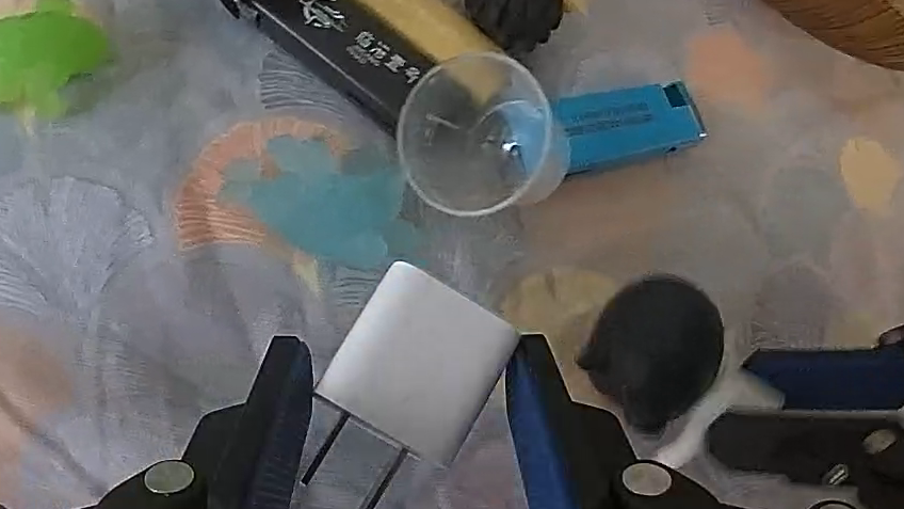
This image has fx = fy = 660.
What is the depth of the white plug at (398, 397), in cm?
10.9
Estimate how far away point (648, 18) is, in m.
0.241
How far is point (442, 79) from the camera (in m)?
0.186
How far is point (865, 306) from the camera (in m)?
0.220
